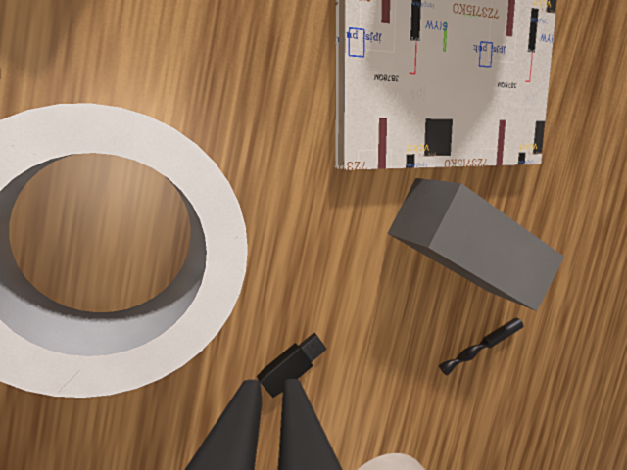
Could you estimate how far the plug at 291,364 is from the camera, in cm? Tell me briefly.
About 25cm from the camera.
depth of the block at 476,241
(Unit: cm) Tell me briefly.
Looks like 24cm.
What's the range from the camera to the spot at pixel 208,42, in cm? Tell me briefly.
About 21cm.
